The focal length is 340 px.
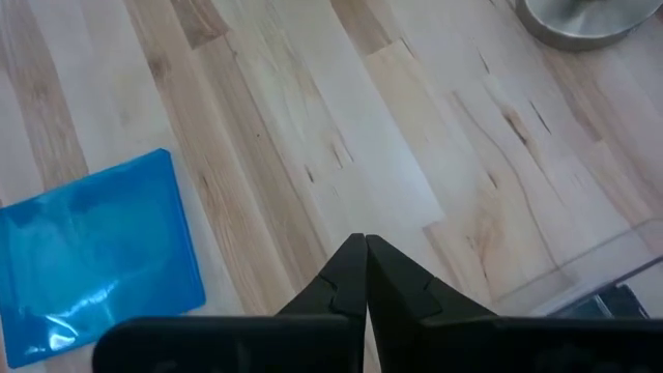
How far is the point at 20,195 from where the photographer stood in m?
0.307

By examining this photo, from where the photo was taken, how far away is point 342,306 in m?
0.060

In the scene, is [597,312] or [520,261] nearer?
[597,312]

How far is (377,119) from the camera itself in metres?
0.277

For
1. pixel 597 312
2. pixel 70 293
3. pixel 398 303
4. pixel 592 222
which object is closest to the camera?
pixel 398 303

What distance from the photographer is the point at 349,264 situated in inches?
3.14

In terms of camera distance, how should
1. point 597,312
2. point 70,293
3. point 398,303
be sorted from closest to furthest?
1. point 398,303
2. point 597,312
3. point 70,293

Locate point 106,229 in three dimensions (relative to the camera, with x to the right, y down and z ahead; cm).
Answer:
(-19.5, 3.5, 28.7)

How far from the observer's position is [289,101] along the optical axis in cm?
28.9

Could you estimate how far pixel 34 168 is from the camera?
12.19 inches

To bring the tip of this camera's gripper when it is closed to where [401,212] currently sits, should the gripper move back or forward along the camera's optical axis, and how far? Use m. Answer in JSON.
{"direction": "forward", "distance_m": 0.154}

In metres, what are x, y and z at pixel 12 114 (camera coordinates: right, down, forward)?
(-0.308, -0.072, 0.321)

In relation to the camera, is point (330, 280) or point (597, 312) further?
point (597, 312)

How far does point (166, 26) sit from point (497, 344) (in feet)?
1.220

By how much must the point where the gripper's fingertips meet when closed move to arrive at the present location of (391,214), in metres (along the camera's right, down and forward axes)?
(0.036, 0.002, 0.155)

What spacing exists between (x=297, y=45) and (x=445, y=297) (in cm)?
28.0

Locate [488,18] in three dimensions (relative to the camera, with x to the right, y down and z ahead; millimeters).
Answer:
(131, -143, 278)

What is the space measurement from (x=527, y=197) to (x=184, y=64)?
31.3 centimetres

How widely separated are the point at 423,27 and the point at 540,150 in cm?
13.9

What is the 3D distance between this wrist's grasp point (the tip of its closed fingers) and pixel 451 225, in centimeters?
16.9

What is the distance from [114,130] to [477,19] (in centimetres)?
33.4

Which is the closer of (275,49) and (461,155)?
(461,155)

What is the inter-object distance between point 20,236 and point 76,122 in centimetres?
11.2

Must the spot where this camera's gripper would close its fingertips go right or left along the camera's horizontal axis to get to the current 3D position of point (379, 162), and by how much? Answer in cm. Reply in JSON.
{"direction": "right", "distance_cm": 2.8}

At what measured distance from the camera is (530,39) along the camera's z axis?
10.67 inches

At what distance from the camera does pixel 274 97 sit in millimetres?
291

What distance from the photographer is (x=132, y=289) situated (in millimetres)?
275
